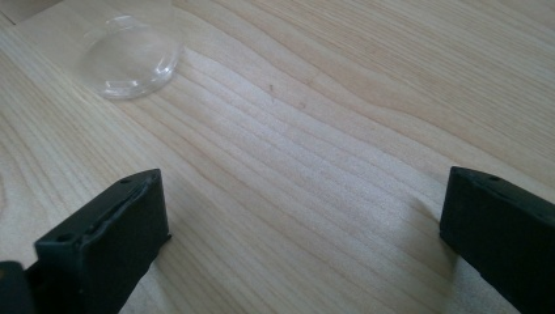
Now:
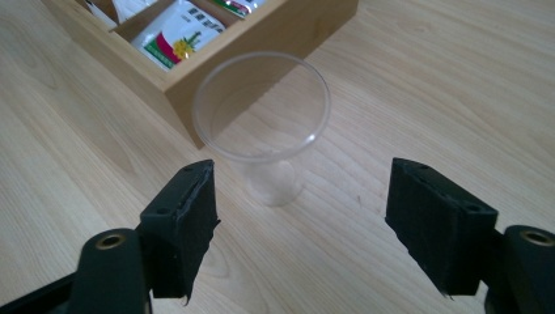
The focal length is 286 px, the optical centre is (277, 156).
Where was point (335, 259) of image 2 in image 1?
[215, 183]
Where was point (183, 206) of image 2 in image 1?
on the gripper
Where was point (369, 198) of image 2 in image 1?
[289, 87]
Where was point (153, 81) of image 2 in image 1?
out of view
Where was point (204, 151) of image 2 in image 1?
[22, 24]
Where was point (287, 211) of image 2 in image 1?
[142, 107]
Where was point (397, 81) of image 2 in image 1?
out of view
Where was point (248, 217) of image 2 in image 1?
[68, 118]
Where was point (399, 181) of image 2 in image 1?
on the gripper
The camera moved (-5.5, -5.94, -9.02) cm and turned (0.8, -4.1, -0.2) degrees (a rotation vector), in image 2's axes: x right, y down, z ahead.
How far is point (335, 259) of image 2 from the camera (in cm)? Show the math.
Match in image 1: (215, 183)
Lens distortion: small
Corrected for the turn = (215, 183) rotated by (-0.8, 4.1, 0.2) degrees = (236, 186)
Disparity in x = 236 − 335 = -99 px
Pixels from centre = 236 − 277 = -41 px
Depth = (focal length × move right − pixels from centre × move ahead) ÷ disparity = (286 × (-5.5) − (-41) × (-9.02)) ÷ (-99) = (-1573 − 369.82) ÷ (-99) = -1942.82 ÷ (-99) = 19.6 cm
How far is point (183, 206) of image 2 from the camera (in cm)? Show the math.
Match in image 1: it moves with the camera, so can't triangulate
Depth ≈ 7.2 cm
